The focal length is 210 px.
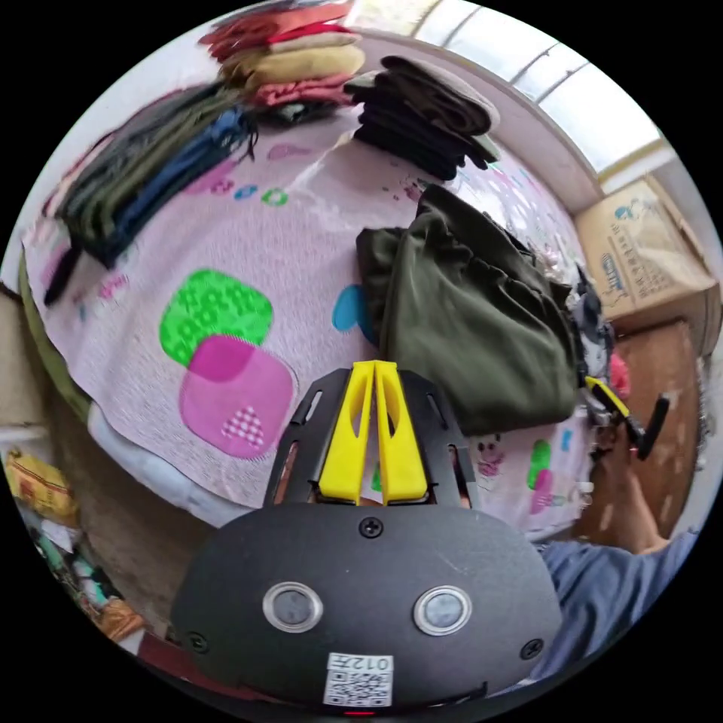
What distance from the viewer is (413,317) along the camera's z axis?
241mm

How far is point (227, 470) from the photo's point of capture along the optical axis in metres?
0.20

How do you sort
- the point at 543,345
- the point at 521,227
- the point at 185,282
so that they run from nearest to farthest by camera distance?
the point at 185,282 < the point at 543,345 < the point at 521,227

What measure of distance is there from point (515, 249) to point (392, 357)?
1.167ft

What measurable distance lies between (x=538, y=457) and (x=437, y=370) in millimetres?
455

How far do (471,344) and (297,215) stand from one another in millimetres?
333

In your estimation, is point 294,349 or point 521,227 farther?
point 521,227

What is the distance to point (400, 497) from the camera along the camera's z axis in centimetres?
6.1

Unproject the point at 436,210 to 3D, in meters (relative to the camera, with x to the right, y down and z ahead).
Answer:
(0.106, -0.234, 0.257)

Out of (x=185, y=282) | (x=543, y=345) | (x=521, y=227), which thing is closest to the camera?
(x=185, y=282)

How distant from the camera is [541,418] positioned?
0.30 metres

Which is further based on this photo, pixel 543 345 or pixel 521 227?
pixel 521 227

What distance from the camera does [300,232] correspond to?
0.28 meters

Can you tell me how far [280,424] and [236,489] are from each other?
0.10m

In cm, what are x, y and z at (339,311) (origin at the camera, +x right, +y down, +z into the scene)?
(-3.7, -7.7, 28.8)

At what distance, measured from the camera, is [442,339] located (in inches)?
9.73

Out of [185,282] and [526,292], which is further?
[526,292]

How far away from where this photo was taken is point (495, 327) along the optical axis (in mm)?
272

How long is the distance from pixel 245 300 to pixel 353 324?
0.501ft

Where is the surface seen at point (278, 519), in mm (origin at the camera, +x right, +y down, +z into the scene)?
(-24, 43, 47)

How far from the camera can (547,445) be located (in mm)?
421

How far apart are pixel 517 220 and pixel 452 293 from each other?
0.69 metres

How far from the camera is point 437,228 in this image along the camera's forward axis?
0.853 ft
